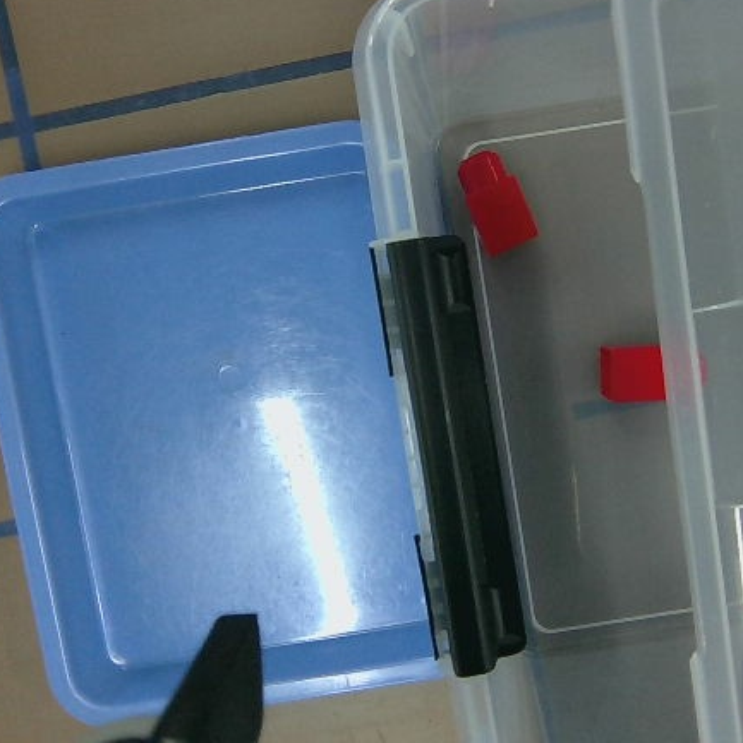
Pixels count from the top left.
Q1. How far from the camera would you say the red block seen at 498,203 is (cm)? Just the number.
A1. 45.0

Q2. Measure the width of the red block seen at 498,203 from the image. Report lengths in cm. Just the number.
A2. 3.2

